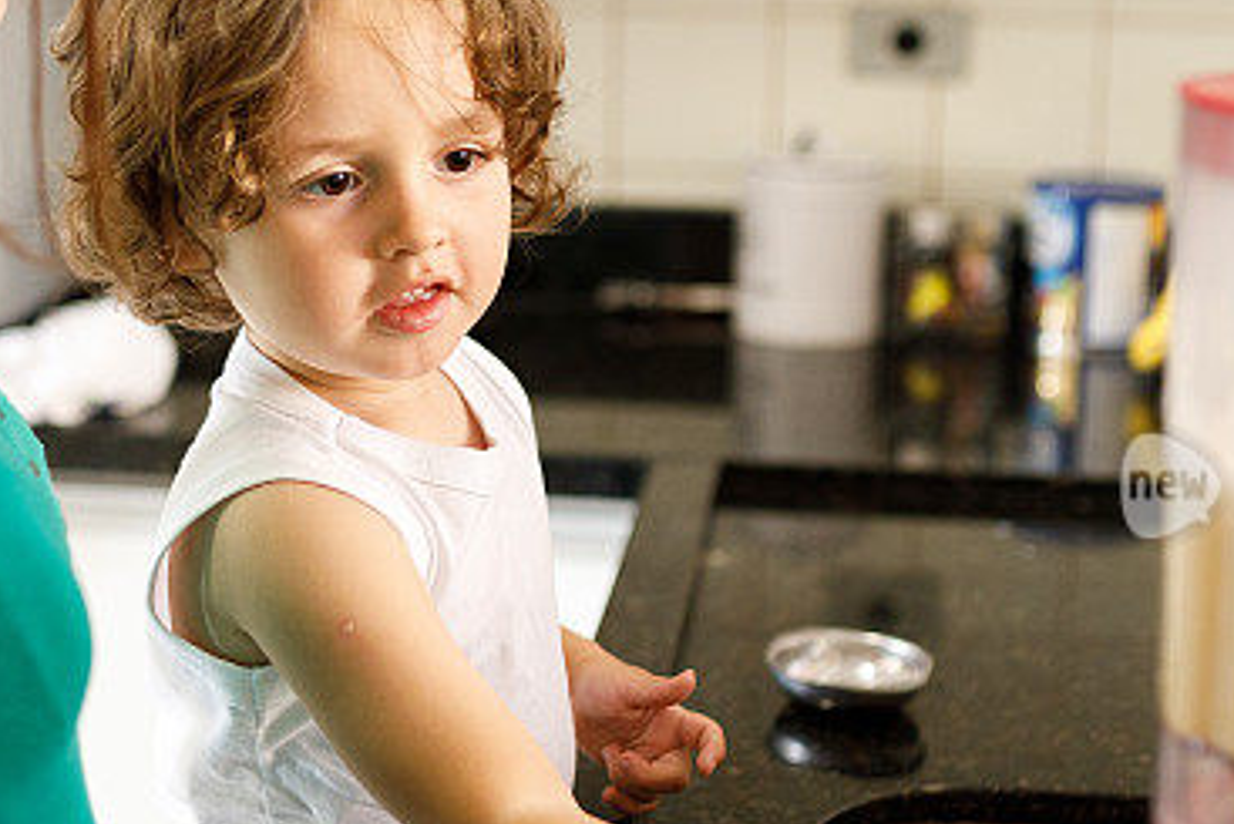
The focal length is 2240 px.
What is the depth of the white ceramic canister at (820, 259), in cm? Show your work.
Endpoints: (810, 142), (810, 350)
Physical size ≈ 21.2 cm
Apparent size = 350 − 142 = 208 px
Depth = focal length × physical size / apparent size = 2240 × 21.2 / 208 = 228.3 cm
